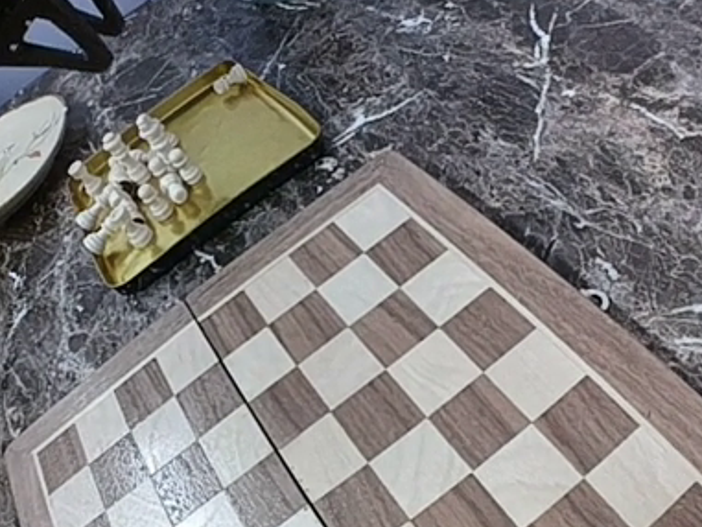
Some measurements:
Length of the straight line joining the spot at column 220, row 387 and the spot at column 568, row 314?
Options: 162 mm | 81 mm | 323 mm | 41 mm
162 mm
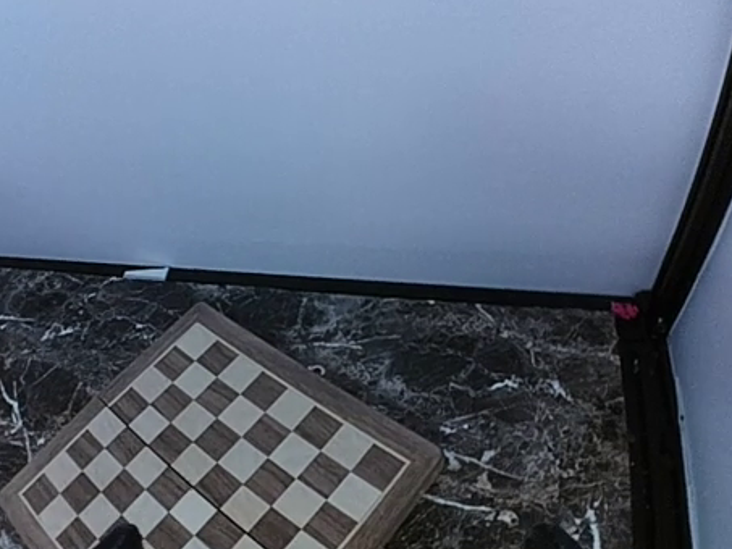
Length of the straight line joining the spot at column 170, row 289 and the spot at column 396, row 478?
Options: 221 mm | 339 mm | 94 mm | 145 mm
339 mm
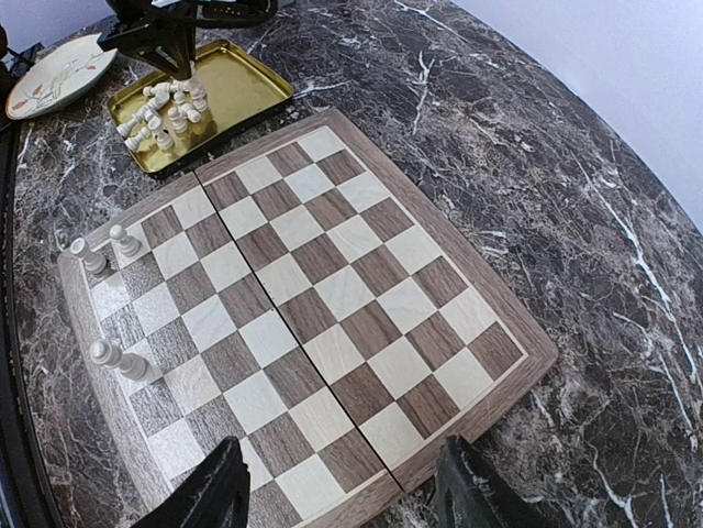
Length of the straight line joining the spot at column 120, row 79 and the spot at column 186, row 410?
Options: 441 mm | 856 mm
441 mm
